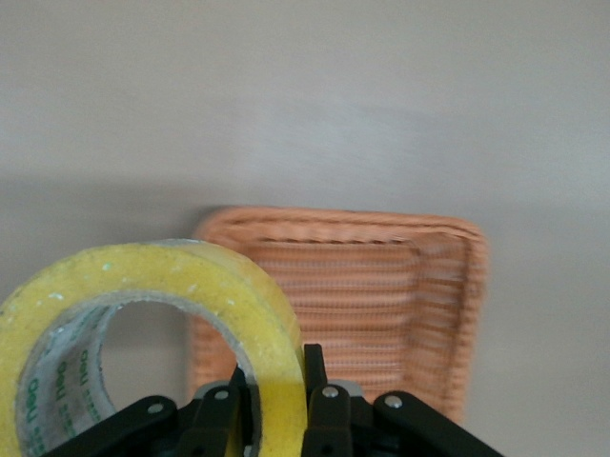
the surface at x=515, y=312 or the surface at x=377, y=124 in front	surface at x=377, y=124
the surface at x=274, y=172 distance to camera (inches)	13
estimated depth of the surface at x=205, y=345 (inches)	11
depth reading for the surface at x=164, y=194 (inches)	12
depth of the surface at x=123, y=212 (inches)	12
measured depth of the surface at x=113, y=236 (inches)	12
